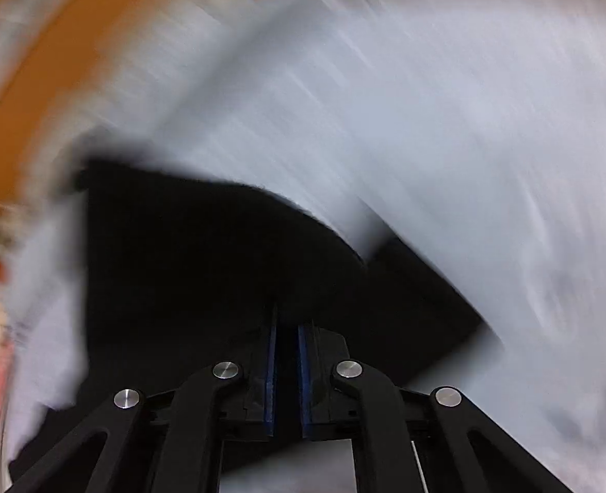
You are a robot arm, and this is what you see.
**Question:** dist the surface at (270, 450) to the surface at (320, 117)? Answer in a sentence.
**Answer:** I'd say 0.349 m.

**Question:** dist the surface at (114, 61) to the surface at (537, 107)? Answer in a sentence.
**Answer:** I'd say 2.063 m.

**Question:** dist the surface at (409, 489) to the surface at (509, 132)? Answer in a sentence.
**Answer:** I'd say 0.241 m.

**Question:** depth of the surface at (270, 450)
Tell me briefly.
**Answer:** Looks like 0.177 m.

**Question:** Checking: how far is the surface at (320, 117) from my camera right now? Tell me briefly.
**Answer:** Somewhere near 0.368 m.

